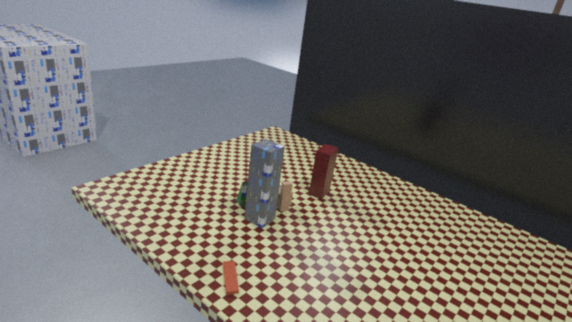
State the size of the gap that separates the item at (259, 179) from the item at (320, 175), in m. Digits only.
0.14

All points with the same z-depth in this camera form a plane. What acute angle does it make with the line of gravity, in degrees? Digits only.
26

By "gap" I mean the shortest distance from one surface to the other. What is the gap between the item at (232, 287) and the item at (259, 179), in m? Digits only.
0.12

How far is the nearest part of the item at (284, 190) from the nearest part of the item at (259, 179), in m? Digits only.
0.03

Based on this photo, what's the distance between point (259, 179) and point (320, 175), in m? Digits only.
0.20

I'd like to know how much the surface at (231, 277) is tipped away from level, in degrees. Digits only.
0

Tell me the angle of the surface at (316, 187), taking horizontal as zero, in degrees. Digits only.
90

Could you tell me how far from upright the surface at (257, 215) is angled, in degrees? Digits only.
0

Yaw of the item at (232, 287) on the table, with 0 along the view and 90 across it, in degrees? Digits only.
16

